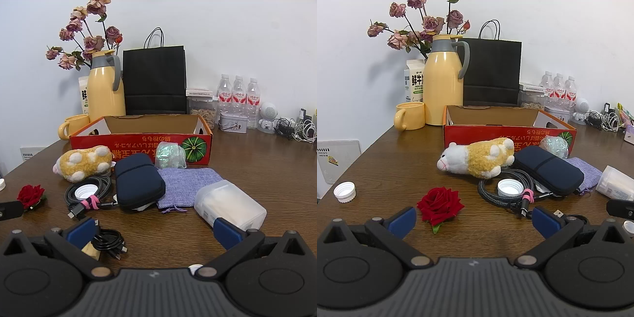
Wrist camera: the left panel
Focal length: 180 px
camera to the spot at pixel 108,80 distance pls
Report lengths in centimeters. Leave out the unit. 57.0
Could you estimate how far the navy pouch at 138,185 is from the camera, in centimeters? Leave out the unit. 25.6
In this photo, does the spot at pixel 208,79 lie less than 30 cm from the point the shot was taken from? nope
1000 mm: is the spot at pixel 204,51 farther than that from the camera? nope
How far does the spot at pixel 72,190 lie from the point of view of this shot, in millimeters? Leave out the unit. 297
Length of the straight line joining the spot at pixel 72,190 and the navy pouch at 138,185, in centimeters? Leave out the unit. 13.4
